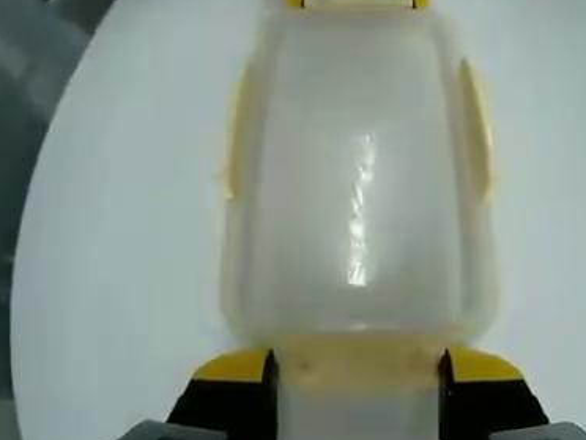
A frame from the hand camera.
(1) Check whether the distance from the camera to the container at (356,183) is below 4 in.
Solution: no
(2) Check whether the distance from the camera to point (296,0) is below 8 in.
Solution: yes
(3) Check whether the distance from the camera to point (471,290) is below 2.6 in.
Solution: no
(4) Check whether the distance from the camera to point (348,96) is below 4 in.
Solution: no
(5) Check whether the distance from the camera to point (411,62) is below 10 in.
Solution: yes
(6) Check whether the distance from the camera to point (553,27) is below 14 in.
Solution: yes
